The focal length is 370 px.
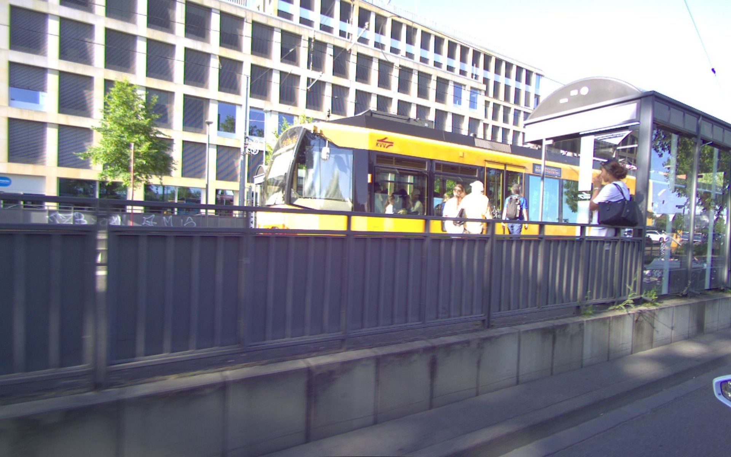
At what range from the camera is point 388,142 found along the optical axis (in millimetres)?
8300

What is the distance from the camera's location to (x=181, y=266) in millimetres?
2090

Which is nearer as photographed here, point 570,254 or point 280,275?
point 280,275

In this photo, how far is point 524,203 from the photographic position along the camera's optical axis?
28.0ft

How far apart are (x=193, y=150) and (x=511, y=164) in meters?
29.2

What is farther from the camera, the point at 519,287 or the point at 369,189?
the point at 369,189

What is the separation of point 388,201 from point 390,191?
0.97 meters

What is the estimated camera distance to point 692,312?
5.33 metres

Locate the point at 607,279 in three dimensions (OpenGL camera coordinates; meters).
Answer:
(2.83, -0.55, -4.42)

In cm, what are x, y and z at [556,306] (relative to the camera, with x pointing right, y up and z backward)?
(205, -79, -410)

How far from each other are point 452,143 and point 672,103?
4721 millimetres

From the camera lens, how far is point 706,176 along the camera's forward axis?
18.8 ft

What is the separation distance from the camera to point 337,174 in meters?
7.85

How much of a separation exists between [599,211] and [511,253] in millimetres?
1564

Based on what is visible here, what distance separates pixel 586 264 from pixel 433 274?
2.24m

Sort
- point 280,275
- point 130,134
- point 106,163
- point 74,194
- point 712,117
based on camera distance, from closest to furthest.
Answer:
point 74,194 < point 280,275 < point 712,117 < point 130,134 < point 106,163

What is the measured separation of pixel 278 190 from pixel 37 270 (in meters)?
6.14

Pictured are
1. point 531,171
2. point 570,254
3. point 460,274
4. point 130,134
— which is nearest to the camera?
point 460,274

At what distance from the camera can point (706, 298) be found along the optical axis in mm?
5564

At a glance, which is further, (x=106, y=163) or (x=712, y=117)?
(x=106, y=163)

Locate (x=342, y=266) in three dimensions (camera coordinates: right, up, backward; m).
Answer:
(-0.18, -0.23, -2.60)

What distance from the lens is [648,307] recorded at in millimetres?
4590

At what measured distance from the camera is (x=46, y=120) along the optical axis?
88.4 ft
